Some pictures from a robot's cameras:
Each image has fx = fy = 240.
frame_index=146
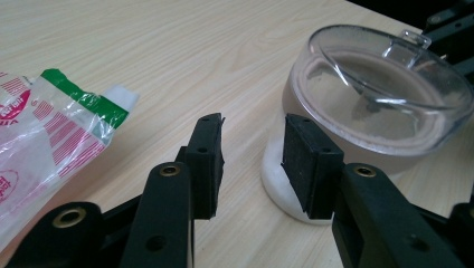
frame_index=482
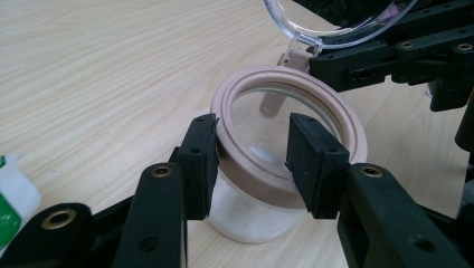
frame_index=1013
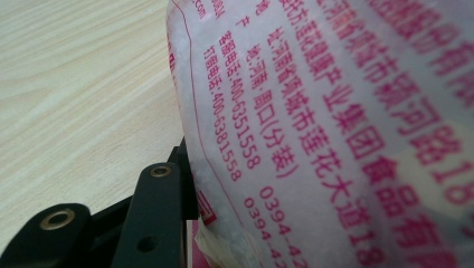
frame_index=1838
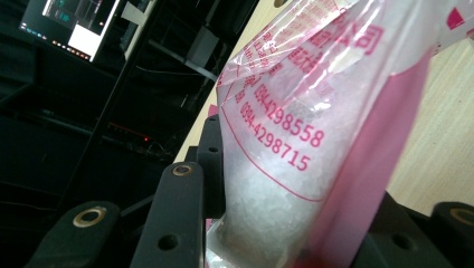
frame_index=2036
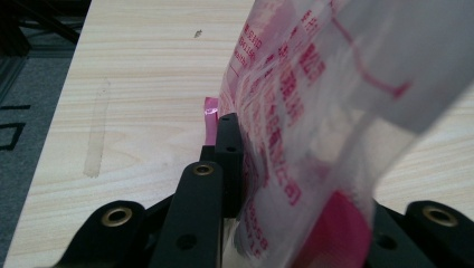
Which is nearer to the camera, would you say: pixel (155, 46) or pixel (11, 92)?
pixel (155, 46)
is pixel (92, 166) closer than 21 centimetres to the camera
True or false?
true
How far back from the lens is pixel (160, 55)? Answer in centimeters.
22.4 centimetres
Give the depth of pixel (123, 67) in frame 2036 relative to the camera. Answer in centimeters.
20.8 centimetres
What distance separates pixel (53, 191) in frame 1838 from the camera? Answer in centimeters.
131.5 centimetres
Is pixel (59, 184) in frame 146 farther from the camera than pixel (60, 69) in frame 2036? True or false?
false
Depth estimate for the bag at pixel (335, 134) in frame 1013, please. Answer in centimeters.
5.1 centimetres
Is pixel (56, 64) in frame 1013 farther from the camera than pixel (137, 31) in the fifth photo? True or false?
false
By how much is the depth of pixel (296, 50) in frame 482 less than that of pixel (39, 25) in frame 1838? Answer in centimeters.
121.5 centimetres
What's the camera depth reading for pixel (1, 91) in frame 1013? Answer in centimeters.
13.7 centimetres
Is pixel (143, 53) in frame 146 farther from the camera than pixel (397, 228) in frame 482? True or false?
true
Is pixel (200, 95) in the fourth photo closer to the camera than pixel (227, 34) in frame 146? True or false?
false
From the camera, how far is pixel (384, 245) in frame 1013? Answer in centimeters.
4.5 centimetres
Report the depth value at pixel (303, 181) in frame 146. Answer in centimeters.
8.7 centimetres
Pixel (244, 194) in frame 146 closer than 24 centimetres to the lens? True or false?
true
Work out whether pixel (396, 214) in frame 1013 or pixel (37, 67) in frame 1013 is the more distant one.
pixel (37, 67) in frame 1013
